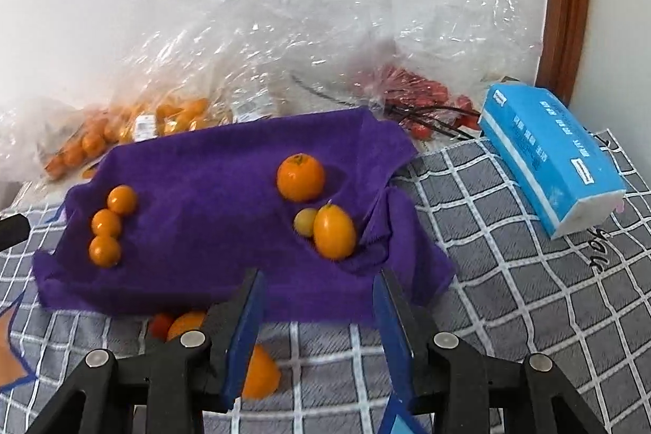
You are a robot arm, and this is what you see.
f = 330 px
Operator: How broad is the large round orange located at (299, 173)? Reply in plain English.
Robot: 1.7 in wide.
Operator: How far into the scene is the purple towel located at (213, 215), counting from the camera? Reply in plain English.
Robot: The depth is 11.8 in.
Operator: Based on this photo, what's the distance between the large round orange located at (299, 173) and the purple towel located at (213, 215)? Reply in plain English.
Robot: Approximately 3.7 in.
